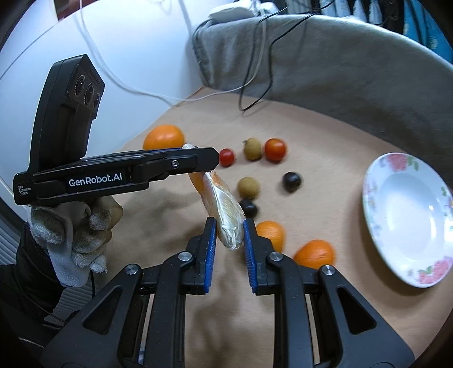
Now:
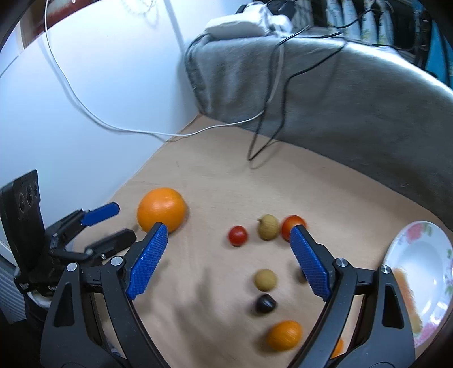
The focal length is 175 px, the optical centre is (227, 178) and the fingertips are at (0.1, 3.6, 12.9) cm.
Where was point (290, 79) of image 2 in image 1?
[271, 45]
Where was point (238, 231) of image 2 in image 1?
[226, 152]
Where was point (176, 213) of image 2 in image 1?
[176, 140]
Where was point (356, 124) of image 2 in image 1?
[327, 75]
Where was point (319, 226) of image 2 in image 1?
[300, 153]
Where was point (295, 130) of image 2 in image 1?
[280, 89]
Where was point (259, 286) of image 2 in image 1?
[243, 194]
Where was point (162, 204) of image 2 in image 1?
[165, 134]
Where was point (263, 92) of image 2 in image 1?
[253, 60]
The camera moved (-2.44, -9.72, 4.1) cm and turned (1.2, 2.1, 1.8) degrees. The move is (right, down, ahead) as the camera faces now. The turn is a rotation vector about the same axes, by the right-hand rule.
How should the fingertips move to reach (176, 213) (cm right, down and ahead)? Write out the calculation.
In image 1: (176, 140)
Lens distortion: small
With the camera's turn undone = (176, 140) rotated by (-1.2, -2.1, -1.8) degrees = (168, 145)
Parallax in y = 145 - 213 = -68 px
Pixels from centre = 145 - 178 = -33 px
Depth = (focal length × move down - pixels from centre × move ahead) / parallax = (175 × (-9.72) - (-33) × 4.1) / (-68) = (-1701 - (-135.3)) / (-68) = -1565.7 / (-68) = 23.0 cm
Right of the camera ≈ -7.0 cm
Down from the camera ≈ 4.8 cm
Offset = (right, down, depth) - fingertips = (-7.0, 4.8, 23.0) - (0.1, 3.6, 12.9) = (-7.1, 1.2, 10.1) cm
If I closed now, would that point be between the fingertips? no
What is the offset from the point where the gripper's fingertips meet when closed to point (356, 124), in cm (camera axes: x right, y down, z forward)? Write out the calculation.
In image 1: (327, 75)
Lens distortion: too large to triangulate
Estimated depth ≈ 18.4 cm
Right of the camera ≈ 17.7 cm
Down from the camera ≈ -7.5 cm
Offset = (right, down, depth) - fingertips = (17.7, -7.5, 18.4) - (0.1, 3.6, 12.9) = (17.6, -11.1, 5.5) cm
If I closed now, would that point be between the fingertips? no
